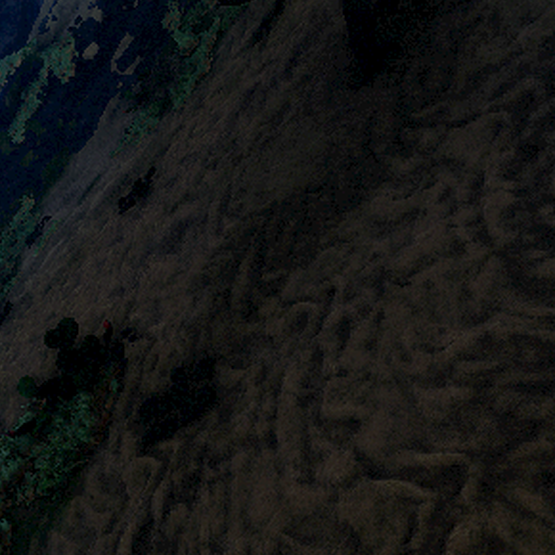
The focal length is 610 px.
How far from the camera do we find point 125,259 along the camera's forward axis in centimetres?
690

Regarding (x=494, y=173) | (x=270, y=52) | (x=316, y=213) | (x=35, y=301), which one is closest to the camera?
(x=494, y=173)

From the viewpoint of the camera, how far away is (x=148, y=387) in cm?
448

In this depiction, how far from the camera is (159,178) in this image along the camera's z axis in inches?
304

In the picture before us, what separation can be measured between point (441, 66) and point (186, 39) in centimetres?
782

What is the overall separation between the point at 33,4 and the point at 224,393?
19.3 metres

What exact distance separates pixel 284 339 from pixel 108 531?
65.2 inches

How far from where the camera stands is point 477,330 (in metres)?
2.55

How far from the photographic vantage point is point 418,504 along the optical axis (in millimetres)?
2284

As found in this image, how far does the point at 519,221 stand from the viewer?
2.76 meters

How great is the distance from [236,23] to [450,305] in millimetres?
7923

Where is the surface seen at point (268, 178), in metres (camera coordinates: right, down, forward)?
(-0.09, -0.83, 5.10)

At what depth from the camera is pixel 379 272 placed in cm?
327

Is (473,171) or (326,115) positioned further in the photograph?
(326,115)

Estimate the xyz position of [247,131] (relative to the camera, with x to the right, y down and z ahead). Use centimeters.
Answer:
(-33, -150, 621)

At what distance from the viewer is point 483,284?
2.69m

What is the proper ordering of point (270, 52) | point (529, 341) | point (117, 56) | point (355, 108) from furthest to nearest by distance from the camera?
point (117, 56), point (270, 52), point (355, 108), point (529, 341)

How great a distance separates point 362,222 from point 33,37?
16.0 meters

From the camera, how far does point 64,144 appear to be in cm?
1373

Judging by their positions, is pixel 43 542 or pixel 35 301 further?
pixel 35 301

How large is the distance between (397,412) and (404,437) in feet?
0.42

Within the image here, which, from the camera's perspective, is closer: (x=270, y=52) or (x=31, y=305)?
(x=270, y=52)

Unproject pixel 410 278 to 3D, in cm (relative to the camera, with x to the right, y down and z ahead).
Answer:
(63, 0, 305)
